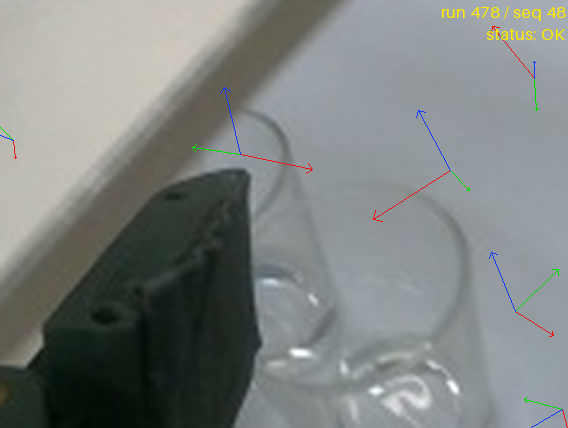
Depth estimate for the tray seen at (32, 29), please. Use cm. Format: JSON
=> {"value_cm": 25.9}
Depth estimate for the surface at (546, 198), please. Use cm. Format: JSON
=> {"value_cm": 34.7}
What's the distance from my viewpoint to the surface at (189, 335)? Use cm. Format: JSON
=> {"value_cm": 7.9}
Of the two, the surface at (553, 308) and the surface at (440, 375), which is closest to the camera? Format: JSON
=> {"value": "surface at (440, 375)"}
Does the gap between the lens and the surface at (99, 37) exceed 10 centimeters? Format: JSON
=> {"value": true}
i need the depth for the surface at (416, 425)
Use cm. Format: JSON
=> {"value_cm": 24.5}
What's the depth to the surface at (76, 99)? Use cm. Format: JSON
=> {"value_cm": 23.4}
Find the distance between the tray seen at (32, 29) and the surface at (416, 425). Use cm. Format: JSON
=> {"value_cm": 16.0}
